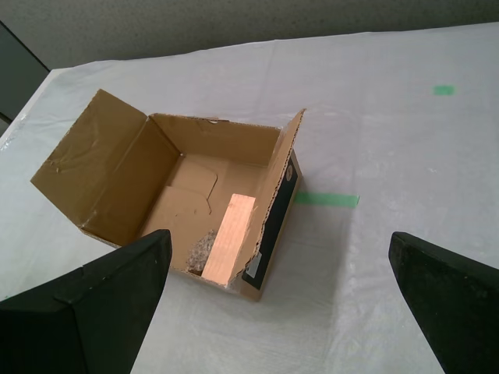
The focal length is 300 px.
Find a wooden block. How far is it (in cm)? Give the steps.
Position in the image: (217, 272)
Edge pixels: (214, 281), (246, 196)
Apparent size = √((246 - 214)² + (281 - 196)²) = 91 px
Actual size ≈ 11.8 cm
Depth = focal length · actual size / apparent size = 300 · 11.8 / 91 = 38.9 cm
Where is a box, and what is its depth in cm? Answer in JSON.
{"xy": [129, 174], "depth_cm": 45.6}
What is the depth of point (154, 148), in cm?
49.2
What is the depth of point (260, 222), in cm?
26.1
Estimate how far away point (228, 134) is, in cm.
43.3
